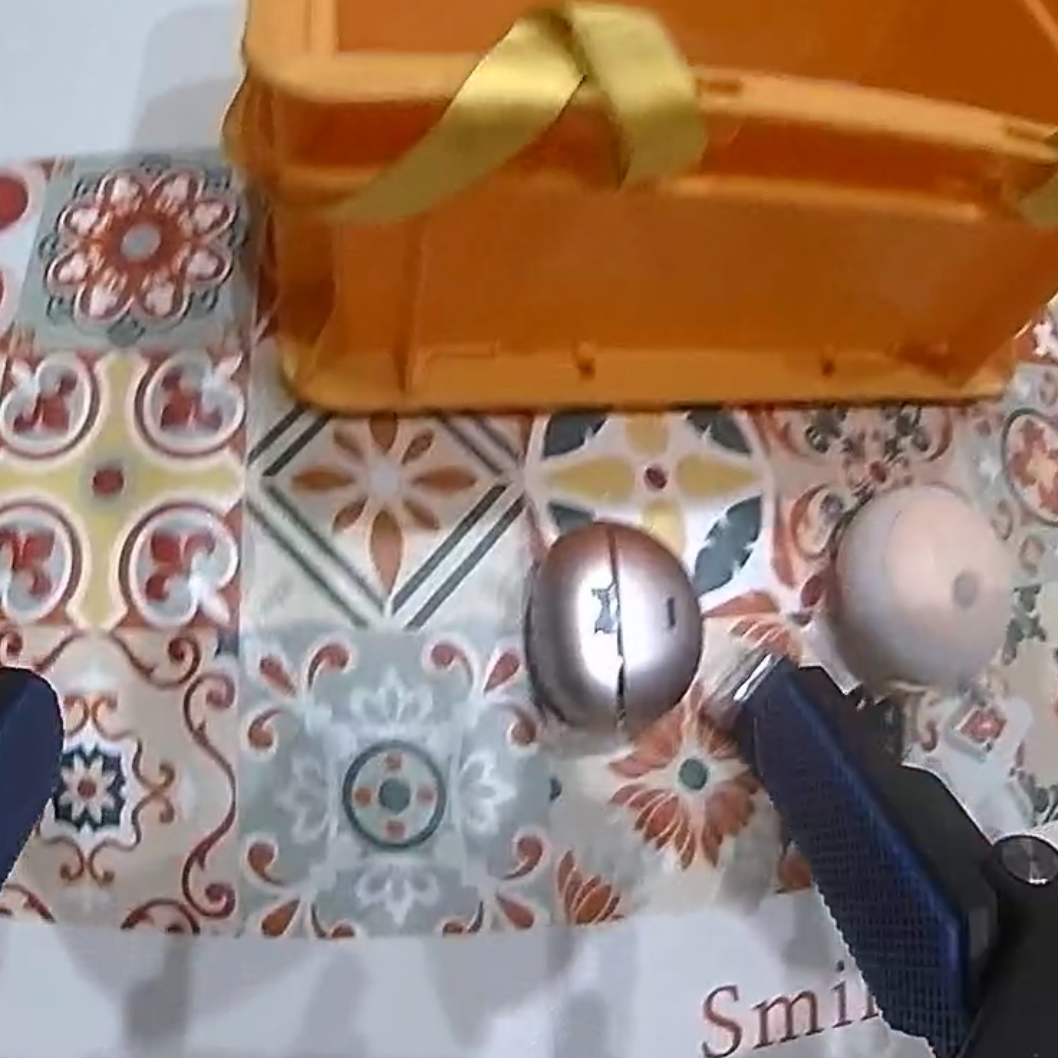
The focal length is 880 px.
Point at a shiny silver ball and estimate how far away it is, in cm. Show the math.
Pixel: (615, 630)
Opposite edges: (613, 523), (613, 735)
Size in pixels = 735 − 523 = 212 px
True size ≈ 6.2 cm
Distance from the camera = focal length × true size / size in pixels = 880 × 6.2 / 212 = 25.7 cm
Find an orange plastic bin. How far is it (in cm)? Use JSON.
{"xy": [893, 61], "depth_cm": 34.1}
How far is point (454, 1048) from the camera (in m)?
0.208
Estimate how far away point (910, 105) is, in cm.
17.8
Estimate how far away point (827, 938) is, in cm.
22.3
